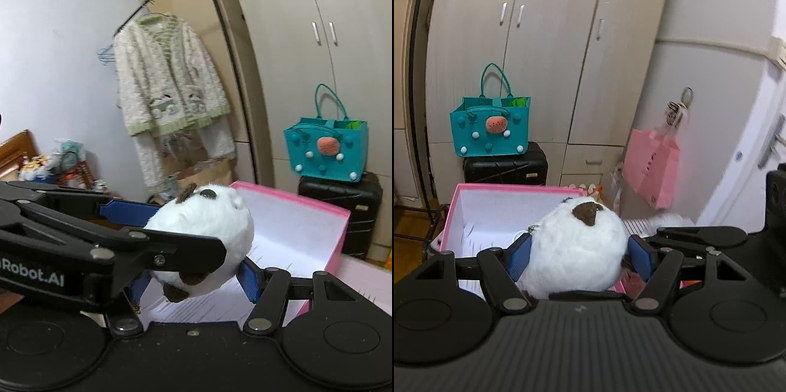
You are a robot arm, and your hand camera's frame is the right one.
The open pink box at pixel [480, 192] appears at a camera distance of 12.2 in.
The round white plush toy at pixel [576, 250] appears at a camera distance of 4.8 in.
Relative to the camera, the surface at [515, 37] sits at a depth of 27.2 in.
The actual distance between the open pink box at pixel [480, 192] and the round white plush toy at pixel [576, 250] is close to 9.7 in.
The surface at [552, 287] and the surface at [501, 174] sit about 30.5 in from each other.
The estimated depth of the surface at [719, 44] from the camera is 22.5 in.
The camera sees the surface at [699, 207] at a depth of 29.1 in.
The estimated depth of the surface at [698, 215] from the camera is 29.2 in.
